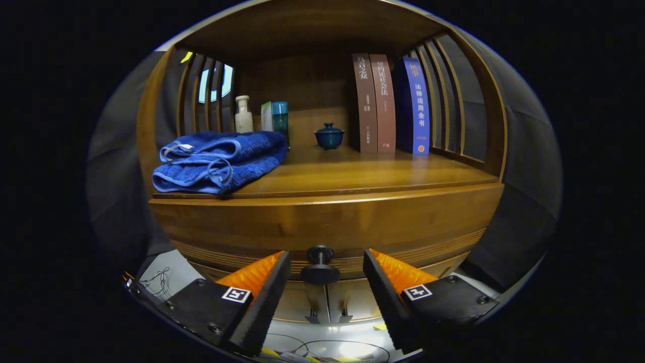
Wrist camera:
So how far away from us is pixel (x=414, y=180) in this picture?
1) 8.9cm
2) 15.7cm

2)

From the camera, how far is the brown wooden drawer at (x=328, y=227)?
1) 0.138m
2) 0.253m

1)

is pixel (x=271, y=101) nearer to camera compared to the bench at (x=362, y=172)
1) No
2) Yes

1)

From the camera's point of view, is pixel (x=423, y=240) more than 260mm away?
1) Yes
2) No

2)

